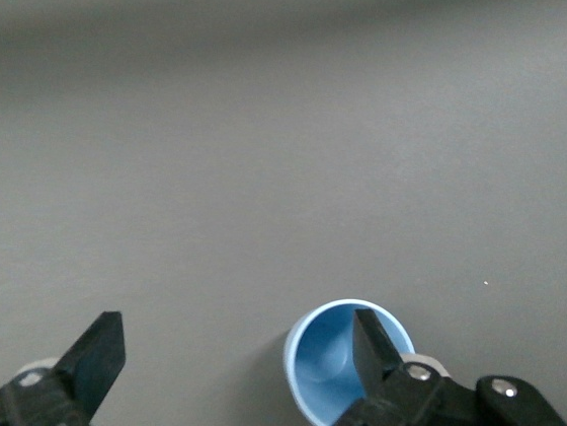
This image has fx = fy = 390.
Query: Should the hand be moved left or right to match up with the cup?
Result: right
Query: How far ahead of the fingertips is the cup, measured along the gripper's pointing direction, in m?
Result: 0.144
